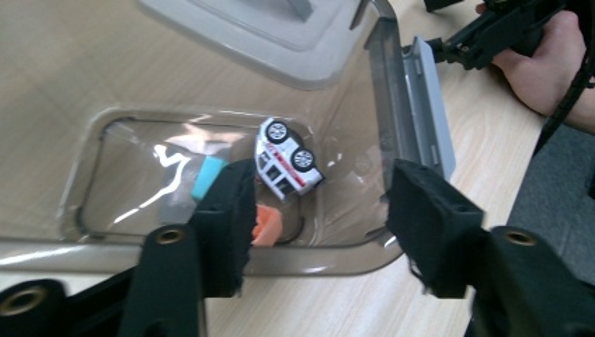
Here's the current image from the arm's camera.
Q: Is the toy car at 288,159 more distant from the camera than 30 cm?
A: no
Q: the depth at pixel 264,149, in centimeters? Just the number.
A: 22.3
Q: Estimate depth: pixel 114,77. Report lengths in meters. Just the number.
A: 0.281
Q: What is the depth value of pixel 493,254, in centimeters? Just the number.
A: 6.5
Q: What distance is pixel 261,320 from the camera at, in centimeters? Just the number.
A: 21.5
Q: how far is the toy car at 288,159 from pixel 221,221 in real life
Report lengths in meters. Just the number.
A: 0.147
